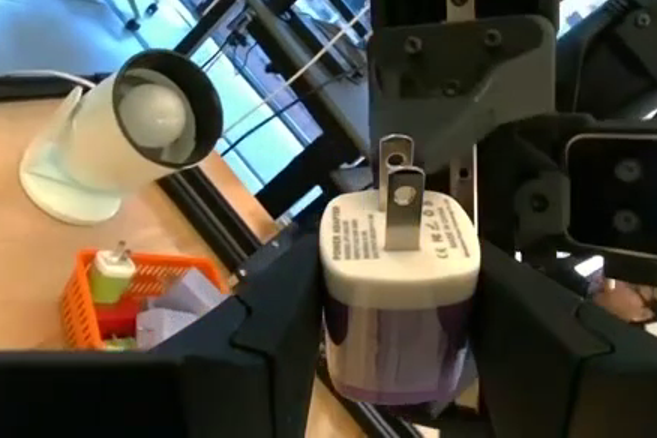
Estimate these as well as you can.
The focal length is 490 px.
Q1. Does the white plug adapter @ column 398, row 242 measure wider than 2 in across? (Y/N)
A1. N

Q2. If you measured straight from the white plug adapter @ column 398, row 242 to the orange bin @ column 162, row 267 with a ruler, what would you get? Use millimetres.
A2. 443 mm

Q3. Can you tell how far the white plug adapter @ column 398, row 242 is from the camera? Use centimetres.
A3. 8.7 cm

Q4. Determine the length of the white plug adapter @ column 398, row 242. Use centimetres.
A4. 4.6 cm

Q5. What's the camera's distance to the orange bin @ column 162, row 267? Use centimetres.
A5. 47.9 cm

